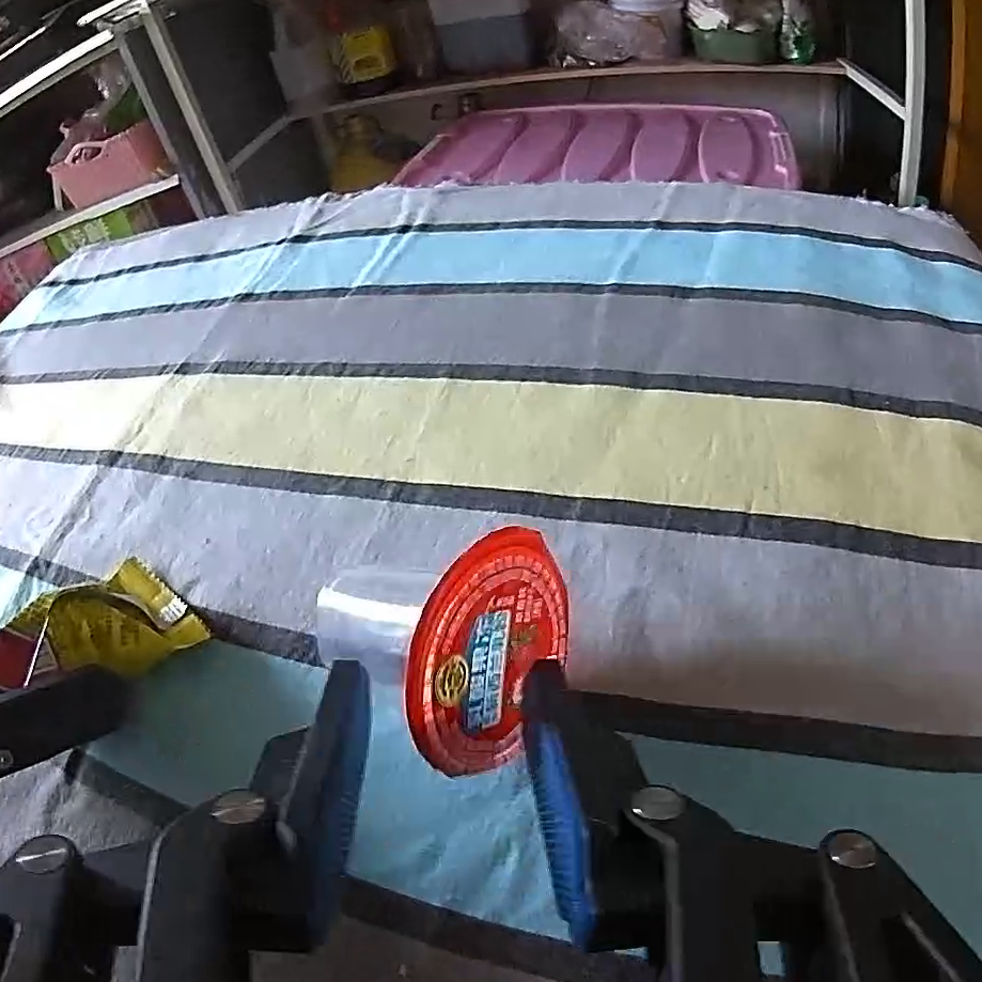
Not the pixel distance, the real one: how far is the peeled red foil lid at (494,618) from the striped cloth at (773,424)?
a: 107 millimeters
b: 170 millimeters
a
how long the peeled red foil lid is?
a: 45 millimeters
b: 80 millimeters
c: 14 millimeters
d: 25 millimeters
a
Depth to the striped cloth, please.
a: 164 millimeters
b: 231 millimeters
a
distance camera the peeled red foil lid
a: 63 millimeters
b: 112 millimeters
b
